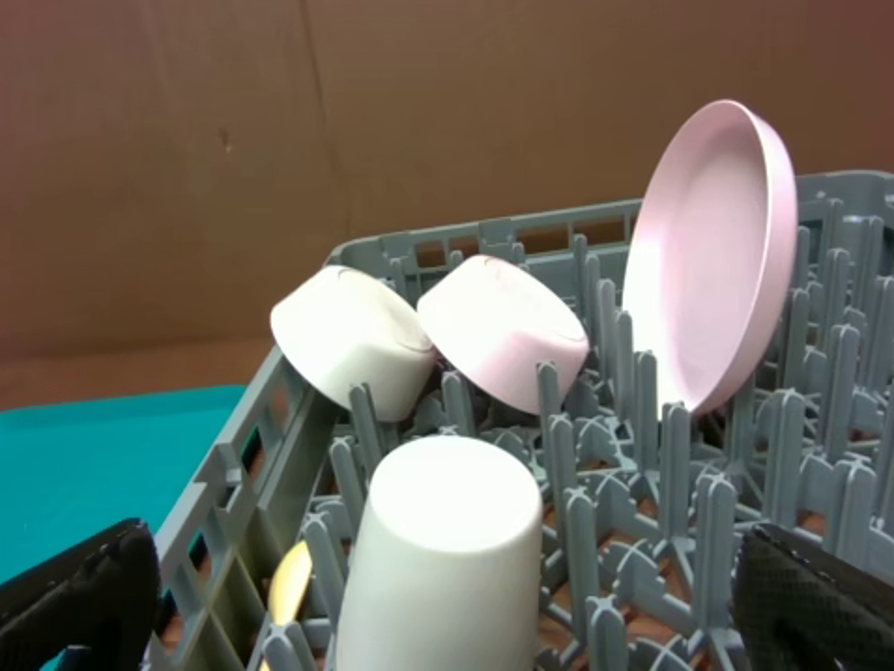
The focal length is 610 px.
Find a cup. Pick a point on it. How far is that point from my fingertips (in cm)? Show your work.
Where the fingertips would meet: pixel (444, 555), depth ≈ 9.5 cm
Cup: pixel (440, 599), depth ≈ 18.3 cm
Forward = object depth - fingertip depth = 18.3 - 9.5 = 8.8 cm
Right of the fingertips ≈ -0.1 cm
Down from the fingertips ≈ 4.6 cm
Distance = √(forward² + right² + down²) = √(8.8² + (-0.1)² + 4.6²) = 9.9 cm
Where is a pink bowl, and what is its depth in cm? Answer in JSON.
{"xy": [715, 232], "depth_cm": 37.0}
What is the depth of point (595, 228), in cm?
56.0
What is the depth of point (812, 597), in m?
0.076
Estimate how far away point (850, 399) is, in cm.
33.6
